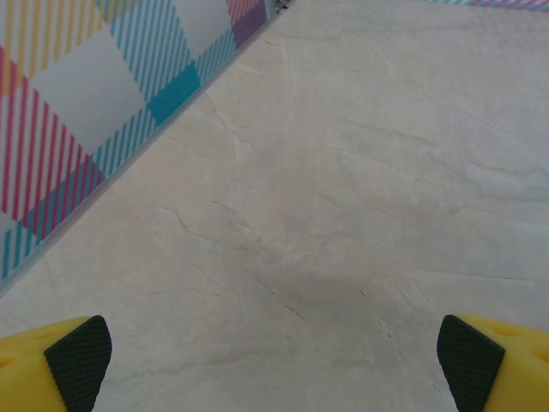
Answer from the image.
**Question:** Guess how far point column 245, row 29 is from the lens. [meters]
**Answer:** 0.475

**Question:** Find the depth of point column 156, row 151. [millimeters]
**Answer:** 306

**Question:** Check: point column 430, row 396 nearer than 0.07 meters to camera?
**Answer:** no

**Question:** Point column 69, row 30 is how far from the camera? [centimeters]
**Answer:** 27.1

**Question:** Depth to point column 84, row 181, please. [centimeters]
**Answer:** 33.3

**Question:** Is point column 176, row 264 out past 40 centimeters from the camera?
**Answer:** no

